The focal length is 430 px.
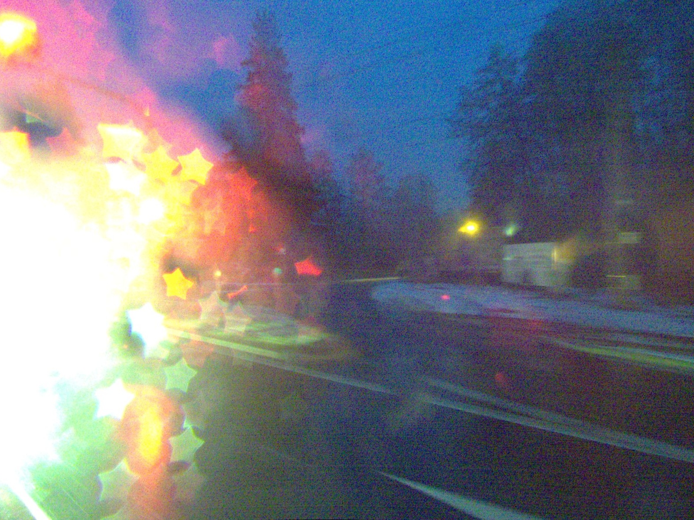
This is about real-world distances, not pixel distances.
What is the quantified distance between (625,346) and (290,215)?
109ft

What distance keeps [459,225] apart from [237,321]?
50339 mm

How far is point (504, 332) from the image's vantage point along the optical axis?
960 centimetres

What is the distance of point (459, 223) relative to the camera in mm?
57194

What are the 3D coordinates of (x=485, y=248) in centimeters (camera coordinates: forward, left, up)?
(2063, -648, 50)

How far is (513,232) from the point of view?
19.0 m

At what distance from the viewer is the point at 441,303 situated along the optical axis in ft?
50.1

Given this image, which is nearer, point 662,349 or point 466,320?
point 662,349

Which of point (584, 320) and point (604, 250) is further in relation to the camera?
point (604, 250)

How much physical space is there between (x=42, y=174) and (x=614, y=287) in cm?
6676

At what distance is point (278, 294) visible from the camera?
73.0 feet

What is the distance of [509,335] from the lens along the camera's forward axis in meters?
9.37

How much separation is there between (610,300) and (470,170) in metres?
31.1

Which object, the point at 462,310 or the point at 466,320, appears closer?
the point at 466,320

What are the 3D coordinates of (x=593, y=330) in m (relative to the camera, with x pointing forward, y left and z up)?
(9.74, -5.38, -1.51)

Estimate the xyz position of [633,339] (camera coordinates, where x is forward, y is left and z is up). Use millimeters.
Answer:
(9047, -5786, -1563)

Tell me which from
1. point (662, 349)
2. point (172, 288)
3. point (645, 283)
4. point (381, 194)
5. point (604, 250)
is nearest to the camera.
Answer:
point (662, 349)

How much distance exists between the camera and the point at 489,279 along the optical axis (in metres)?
21.3

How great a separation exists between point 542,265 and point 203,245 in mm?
31528

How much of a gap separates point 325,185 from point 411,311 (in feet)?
185

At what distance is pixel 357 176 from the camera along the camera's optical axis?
71756mm

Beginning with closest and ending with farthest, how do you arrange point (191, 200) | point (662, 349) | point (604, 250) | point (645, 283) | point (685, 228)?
point (662, 349) < point (645, 283) < point (685, 228) < point (604, 250) < point (191, 200)

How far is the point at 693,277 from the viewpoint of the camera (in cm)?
1561
